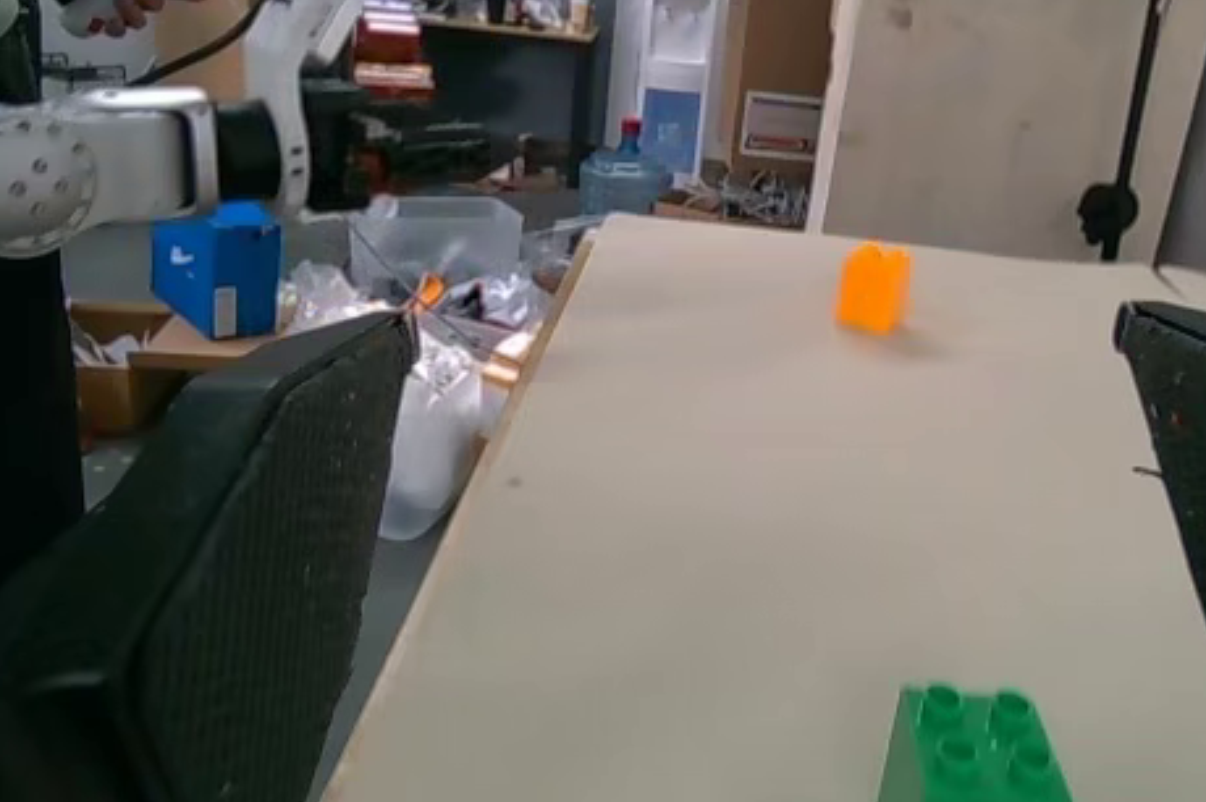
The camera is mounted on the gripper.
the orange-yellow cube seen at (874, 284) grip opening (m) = 0.039
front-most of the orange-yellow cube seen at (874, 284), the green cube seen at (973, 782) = green cube
